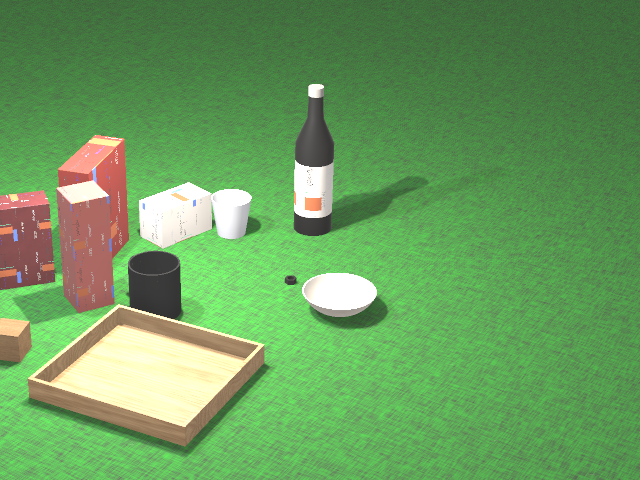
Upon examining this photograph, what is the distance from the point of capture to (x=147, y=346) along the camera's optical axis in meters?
2.215

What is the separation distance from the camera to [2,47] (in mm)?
3536

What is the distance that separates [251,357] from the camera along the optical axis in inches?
83.99

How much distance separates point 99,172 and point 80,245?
175mm

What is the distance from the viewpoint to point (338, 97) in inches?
128.90

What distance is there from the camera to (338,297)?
2.378 metres

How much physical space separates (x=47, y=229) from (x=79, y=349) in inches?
11.23

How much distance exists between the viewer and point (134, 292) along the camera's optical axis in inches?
89.49

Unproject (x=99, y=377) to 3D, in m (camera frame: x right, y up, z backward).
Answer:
(-0.358, -0.223, -2.128)

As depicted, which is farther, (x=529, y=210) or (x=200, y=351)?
(x=529, y=210)

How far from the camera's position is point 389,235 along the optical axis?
8.567 ft

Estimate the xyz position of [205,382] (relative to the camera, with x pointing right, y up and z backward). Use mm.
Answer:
(-186, -231, -2123)

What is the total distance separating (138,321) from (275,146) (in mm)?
839

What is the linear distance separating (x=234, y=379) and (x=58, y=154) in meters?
1.029

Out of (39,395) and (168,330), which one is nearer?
(39,395)

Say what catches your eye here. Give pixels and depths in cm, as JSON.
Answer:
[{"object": "cup", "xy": [231, 212], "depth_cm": 254.1}, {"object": "cube", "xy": [14, 339], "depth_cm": 214.7}]

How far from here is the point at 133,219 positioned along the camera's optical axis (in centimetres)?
264.3

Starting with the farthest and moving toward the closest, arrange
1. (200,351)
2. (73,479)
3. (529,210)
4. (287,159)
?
(287,159)
(529,210)
(200,351)
(73,479)
